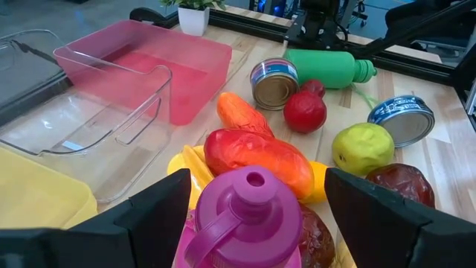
A lid slides in horizontally and hides the red tomato @ (305, 108) only after hiding the can @ (402, 114). From which side of the image does it enter: left or right?
Answer: right
If the red tomato @ (305, 108) and the can @ (402, 114) are sorted by x with reverse=False, which ends up last, the can @ (402, 114) or the red tomato @ (305, 108)?
Answer: the can
After turning the picture upside down, would the red tomato @ (305, 108) end up nearer the top edge than the green bottle @ (332, 67)?
Answer: yes
If this photo were flipped upside down, would the can @ (402, 114) appear below the green bottle @ (332, 67)?
Answer: no
